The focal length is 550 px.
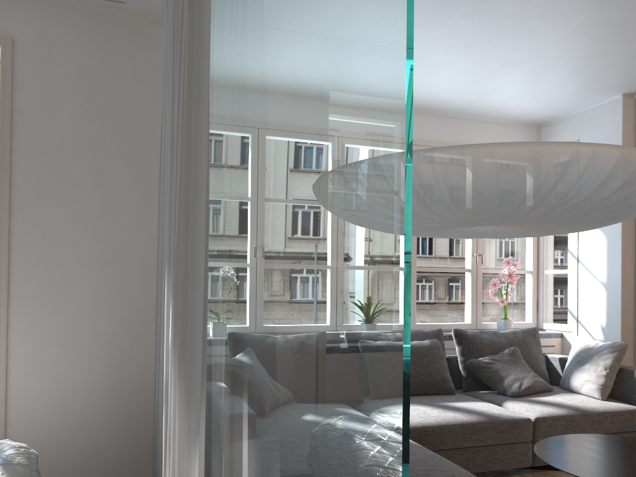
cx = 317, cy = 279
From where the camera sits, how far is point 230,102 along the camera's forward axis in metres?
1.61

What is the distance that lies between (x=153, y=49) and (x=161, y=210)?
116 cm

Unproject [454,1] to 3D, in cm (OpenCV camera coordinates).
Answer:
(75, -154, 303)

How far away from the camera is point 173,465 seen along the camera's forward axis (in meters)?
1.56

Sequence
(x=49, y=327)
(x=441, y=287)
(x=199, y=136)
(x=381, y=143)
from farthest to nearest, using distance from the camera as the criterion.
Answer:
(x=441, y=287)
(x=49, y=327)
(x=199, y=136)
(x=381, y=143)

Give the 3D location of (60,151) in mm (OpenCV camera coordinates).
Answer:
(-1444, -721, 3082)

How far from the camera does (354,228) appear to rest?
0.70m

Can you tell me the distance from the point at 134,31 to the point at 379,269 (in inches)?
125

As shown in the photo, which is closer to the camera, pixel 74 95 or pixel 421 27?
pixel 74 95

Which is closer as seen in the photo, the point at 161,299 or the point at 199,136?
the point at 199,136

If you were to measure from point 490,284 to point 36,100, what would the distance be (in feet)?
12.6

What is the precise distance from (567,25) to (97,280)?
3.16 m

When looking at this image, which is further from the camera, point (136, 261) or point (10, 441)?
point (136, 261)

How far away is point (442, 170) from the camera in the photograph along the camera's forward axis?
5.69 feet

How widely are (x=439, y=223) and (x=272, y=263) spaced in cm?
114

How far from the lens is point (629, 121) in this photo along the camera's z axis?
445 centimetres

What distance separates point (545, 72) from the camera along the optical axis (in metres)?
4.02

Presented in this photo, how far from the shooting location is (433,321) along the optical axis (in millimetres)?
52491

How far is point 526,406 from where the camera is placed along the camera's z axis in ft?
12.0

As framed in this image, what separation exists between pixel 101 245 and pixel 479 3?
2.52m

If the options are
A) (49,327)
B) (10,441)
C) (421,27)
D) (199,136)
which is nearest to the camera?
(199,136)

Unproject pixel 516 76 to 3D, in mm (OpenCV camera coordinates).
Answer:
(1481, -1515, 4098)

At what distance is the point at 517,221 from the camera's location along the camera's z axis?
2.01 metres
